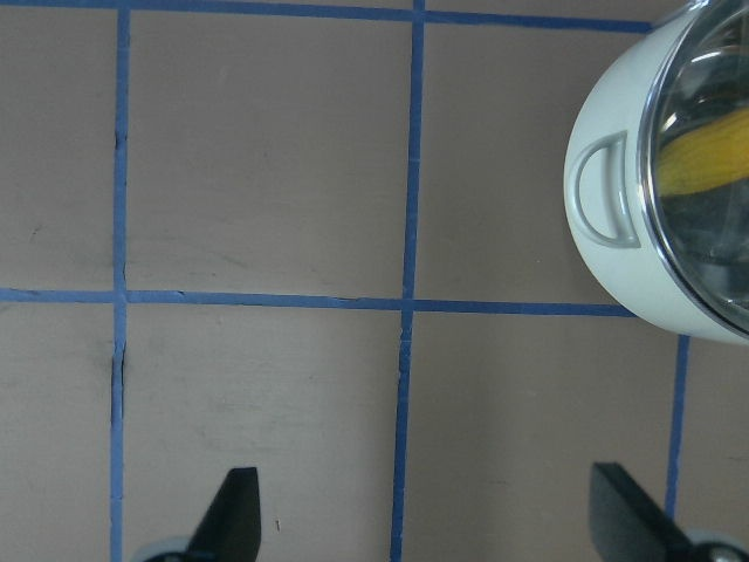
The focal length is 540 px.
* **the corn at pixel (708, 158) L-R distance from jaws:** Right: 21 cm.
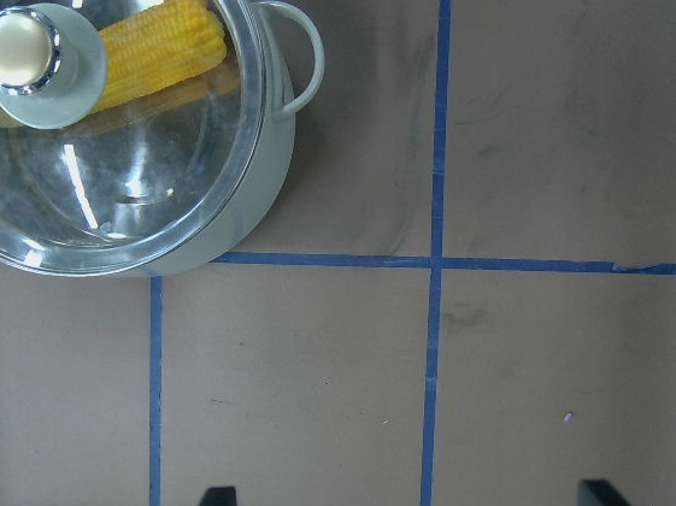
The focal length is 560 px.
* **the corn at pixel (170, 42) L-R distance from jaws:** Left: 14 cm.
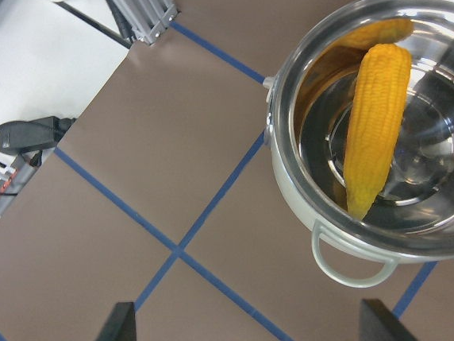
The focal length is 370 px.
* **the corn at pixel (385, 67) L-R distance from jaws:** Right: 15 cm.
